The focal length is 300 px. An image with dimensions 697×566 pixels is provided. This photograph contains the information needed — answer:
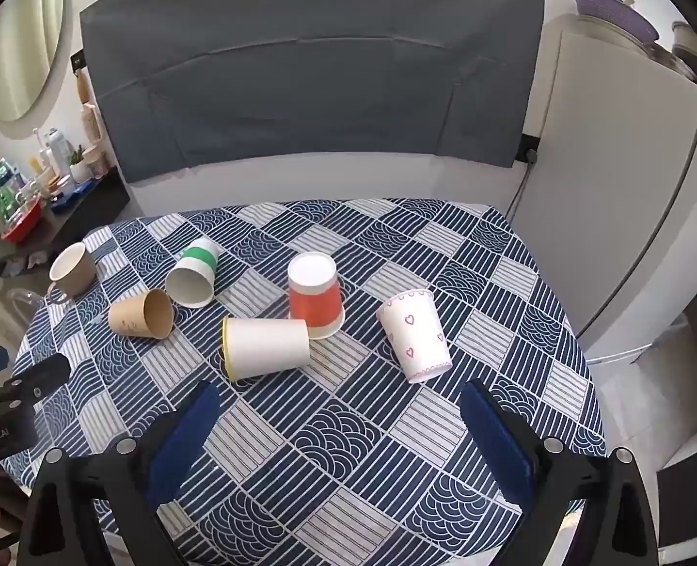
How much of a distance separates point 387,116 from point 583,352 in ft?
2.40

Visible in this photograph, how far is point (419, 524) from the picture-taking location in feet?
0.70

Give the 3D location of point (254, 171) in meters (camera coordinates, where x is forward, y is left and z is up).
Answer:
(0.734, 0.248, 0.303)

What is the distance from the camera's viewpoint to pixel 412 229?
1.674 ft

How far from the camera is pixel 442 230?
0.51 meters

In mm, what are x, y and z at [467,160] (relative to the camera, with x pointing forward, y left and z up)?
(723, -326, 339)

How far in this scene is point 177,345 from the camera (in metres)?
0.34

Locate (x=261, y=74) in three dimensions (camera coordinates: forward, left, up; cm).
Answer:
(52.7, 18.6, 47.2)

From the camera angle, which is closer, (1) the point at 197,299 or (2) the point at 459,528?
(2) the point at 459,528

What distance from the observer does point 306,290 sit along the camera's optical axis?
30.9 centimetres

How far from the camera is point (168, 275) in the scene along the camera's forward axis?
13.62 inches

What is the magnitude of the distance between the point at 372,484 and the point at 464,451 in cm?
10.6

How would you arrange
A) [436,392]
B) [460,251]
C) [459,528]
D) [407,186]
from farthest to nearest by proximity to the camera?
[407,186]
[460,251]
[436,392]
[459,528]

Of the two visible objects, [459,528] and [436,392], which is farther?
[436,392]

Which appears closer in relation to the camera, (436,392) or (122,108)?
(436,392)

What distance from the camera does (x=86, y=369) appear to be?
296mm

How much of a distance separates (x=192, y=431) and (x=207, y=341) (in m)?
0.30

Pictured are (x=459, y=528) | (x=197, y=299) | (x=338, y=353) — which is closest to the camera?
(x=459, y=528)

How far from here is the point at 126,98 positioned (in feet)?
1.62

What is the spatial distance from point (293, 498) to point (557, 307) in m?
0.47

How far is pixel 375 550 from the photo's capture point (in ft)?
0.64

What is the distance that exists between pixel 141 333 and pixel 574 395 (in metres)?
0.59

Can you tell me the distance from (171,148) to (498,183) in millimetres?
923
